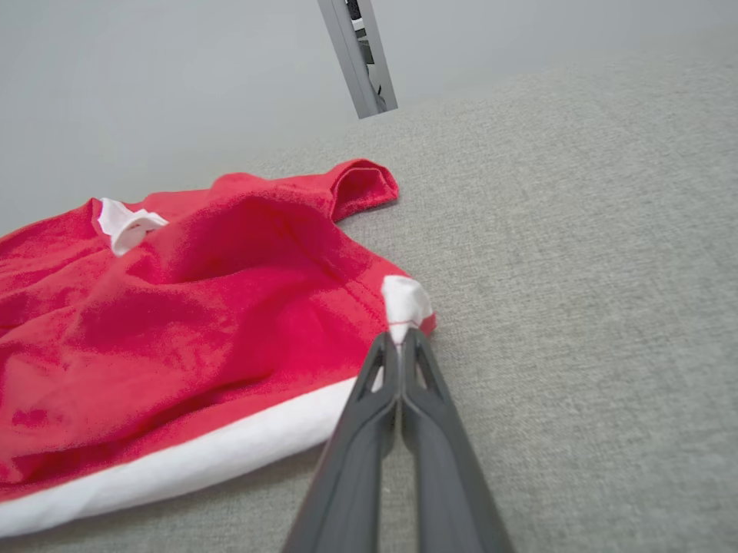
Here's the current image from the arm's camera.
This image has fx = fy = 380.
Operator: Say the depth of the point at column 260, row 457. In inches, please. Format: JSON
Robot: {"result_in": 4.6}
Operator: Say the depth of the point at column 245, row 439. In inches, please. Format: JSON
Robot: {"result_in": 4.6}
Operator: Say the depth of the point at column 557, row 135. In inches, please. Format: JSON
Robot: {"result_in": 8.3}
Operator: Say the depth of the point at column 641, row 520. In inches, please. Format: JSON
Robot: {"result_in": 3.3}
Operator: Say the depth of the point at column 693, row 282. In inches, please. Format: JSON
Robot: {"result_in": 4.8}
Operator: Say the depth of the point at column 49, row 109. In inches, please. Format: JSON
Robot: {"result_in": 25.6}
